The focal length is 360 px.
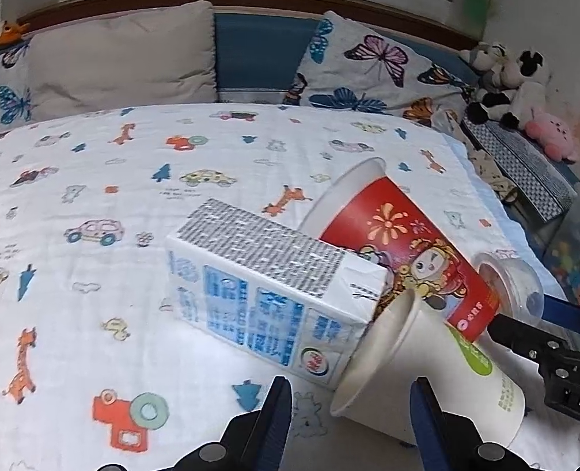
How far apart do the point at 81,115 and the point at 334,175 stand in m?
0.364

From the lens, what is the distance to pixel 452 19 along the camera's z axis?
1.560 m

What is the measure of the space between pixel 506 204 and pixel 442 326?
3.443ft

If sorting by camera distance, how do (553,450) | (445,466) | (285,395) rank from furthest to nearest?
(553,450)
(285,395)
(445,466)

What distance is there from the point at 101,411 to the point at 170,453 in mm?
47

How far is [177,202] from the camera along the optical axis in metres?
0.291

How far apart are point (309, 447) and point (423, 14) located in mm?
2100

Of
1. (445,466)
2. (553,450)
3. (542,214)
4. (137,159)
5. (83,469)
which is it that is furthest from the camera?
(542,214)

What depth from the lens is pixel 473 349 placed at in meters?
0.144

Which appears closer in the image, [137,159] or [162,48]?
[137,159]

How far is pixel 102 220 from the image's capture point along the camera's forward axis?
10.51 inches

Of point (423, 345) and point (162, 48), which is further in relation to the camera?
point (162, 48)

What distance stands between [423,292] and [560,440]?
15.7 centimetres

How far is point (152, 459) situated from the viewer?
0.471ft

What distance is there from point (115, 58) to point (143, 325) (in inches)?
37.48

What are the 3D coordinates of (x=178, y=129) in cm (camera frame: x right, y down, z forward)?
(-13.2, -12.6, 39.1)

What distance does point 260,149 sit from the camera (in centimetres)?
37.2

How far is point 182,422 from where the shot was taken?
16.1 centimetres

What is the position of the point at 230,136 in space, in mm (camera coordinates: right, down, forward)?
(-70, -113, 389)

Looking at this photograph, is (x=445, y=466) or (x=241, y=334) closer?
(x=445, y=466)

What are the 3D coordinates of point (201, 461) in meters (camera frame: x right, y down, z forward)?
(-0.023, 0.051, 0.069)

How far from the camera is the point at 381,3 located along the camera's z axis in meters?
1.552

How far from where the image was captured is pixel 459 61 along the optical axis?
1151 millimetres
